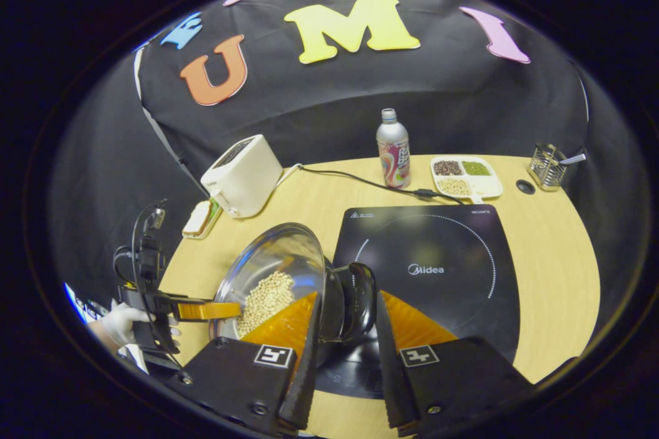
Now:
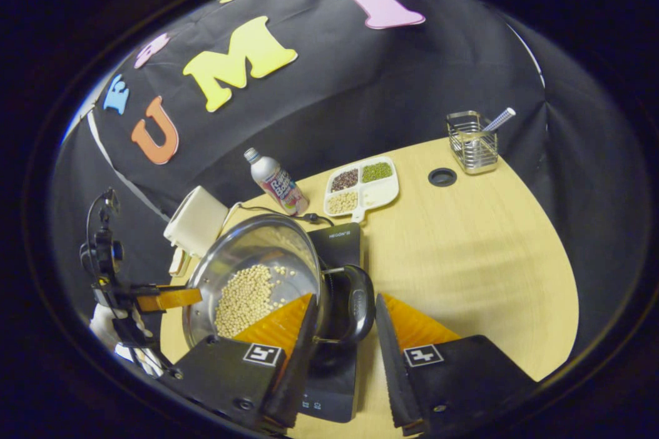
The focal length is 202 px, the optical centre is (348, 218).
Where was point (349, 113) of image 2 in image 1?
[446, 111]
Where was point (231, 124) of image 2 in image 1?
[321, 81]
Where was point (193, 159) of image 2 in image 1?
[254, 106]
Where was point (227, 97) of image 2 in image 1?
[330, 54]
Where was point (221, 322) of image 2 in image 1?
hidden
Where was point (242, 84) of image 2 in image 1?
[353, 49]
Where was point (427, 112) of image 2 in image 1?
[502, 131]
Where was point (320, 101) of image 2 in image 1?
[426, 92]
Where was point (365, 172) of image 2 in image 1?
[465, 166]
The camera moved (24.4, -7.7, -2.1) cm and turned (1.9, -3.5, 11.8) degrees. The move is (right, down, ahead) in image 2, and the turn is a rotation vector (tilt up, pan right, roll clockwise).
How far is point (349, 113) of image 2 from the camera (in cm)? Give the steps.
In image 1: (446, 111)
Lens distortion: too large to triangulate
Depth ≈ 49.4 cm
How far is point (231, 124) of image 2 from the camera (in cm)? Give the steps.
In image 1: (321, 81)
Lens distortion: too large to triangulate
Depth ≈ 50.7 cm
